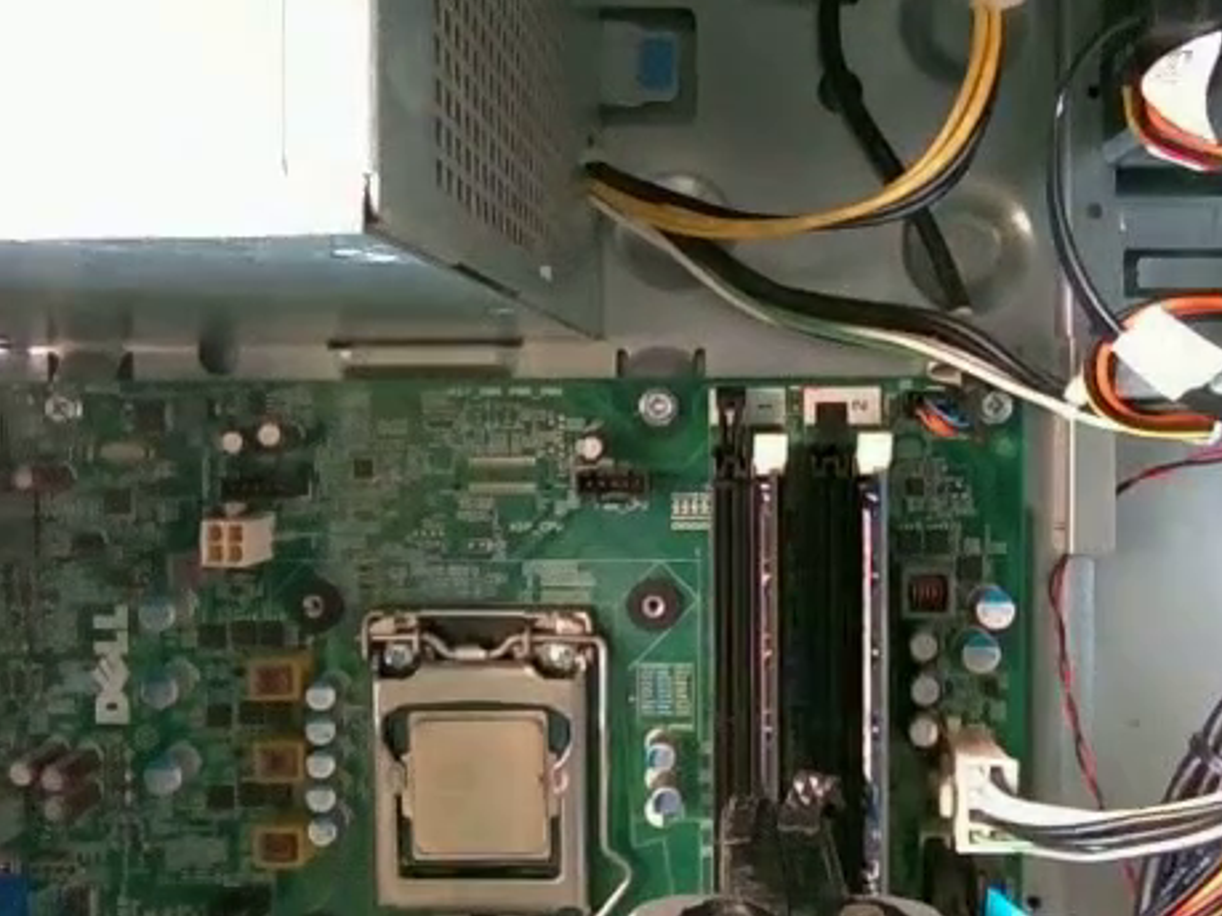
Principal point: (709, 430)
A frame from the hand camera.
Express the location of the square silver processor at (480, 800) relative to the camera as a 3D vector in mm, with the axes being x right, y down, z forward. -> (-50, 80, 228)
